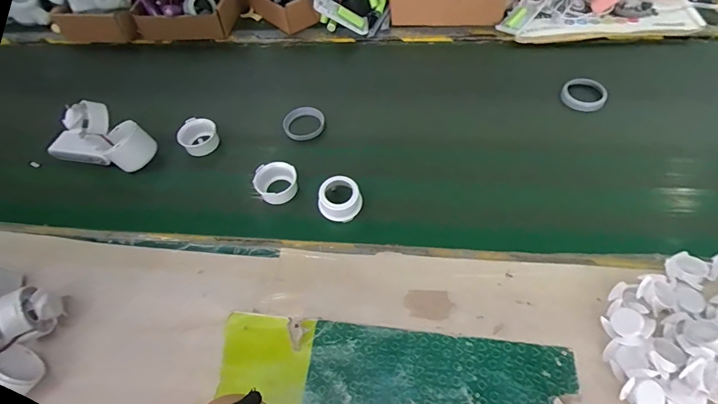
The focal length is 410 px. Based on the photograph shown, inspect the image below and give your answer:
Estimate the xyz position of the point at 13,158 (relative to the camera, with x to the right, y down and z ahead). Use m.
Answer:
(-0.490, -0.062, 0.581)

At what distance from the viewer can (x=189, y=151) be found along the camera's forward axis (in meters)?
0.580

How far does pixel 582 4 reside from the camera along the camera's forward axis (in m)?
0.691

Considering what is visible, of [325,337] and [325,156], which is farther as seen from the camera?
[325,156]

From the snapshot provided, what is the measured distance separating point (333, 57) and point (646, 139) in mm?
491

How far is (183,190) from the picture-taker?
59.7 cm

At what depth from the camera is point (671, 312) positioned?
1.287ft

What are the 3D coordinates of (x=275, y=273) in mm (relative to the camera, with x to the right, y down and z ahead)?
(-94, 81, 461)

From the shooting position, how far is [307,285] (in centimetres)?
44.8

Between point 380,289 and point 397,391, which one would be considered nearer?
point 397,391

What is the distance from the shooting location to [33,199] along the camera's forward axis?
61.7 centimetres

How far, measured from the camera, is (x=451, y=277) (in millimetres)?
440

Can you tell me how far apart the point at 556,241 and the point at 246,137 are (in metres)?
0.448

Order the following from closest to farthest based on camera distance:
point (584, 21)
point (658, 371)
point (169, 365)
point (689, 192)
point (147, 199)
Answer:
1. point (658, 371)
2. point (169, 365)
3. point (689, 192)
4. point (147, 199)
5. point (584, 21)

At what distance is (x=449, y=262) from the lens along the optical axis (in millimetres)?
453

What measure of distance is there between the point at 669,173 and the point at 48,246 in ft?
2.561

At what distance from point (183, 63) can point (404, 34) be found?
1.449ft

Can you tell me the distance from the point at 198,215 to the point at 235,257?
15.8 cm

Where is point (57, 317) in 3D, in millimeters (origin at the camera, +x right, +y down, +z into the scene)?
(-320, 122, 434)

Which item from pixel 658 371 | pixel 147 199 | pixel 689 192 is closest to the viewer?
pixel 658 371

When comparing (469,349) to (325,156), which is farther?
(325,156)

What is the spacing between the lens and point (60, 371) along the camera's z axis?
416mm

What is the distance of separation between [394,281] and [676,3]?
66.3cm
